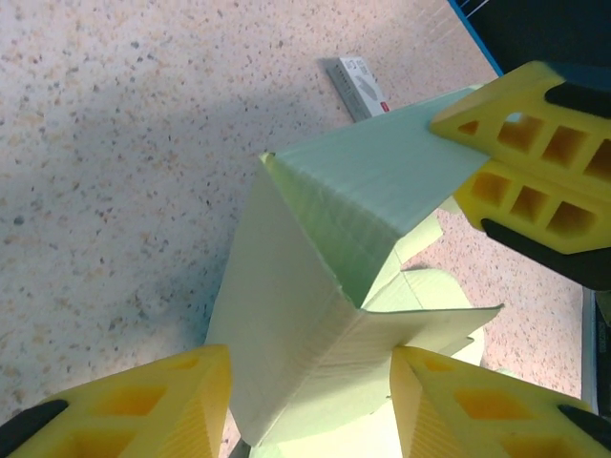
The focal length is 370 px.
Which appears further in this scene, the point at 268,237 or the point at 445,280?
the point at 445,280

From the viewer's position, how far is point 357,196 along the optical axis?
0.085 meters

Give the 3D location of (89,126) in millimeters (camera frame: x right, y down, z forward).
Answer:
(-97, -46, 164)

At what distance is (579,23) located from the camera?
52.4 centimetres

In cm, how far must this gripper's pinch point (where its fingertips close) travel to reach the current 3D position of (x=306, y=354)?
0.5

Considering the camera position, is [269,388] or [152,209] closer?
[269,388]

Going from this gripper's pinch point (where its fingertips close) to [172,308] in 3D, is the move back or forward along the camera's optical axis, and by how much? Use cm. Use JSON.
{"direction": "forward", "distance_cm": 6.6}

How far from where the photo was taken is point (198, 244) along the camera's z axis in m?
0.176

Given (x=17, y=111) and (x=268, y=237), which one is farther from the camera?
(x=17, y=111)

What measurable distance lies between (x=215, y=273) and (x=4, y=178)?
3.53 inches

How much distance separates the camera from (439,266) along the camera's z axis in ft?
0.944

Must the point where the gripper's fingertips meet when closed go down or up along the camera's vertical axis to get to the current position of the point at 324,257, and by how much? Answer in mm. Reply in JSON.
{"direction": "up", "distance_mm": 28}

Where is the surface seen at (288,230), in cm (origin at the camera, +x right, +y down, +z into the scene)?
(-0.4, 0.0, 8.8)

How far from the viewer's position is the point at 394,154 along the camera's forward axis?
10.6 cm

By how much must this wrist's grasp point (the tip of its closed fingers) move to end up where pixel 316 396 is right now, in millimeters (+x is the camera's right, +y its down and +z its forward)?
(2, 16, 18)

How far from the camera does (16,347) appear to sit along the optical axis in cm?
12.4

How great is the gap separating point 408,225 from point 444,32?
0.499 metres

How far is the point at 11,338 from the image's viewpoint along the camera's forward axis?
12.4 centimetres

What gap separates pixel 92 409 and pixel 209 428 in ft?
0.081

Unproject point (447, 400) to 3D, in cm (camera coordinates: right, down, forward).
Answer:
(2.5, 3.0, 6.4)

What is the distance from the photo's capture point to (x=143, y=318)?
0.151 m

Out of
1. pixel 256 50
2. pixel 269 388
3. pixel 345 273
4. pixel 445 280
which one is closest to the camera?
pixel 345 273

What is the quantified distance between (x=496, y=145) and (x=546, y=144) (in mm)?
13

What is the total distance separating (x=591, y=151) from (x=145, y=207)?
0.164m

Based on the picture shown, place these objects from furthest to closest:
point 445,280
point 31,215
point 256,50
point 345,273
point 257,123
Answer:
point 445,280 → point 256,50 → point 257,123 → point 31,215 → point 345,273

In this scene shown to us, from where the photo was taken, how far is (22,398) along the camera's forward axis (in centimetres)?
12.1
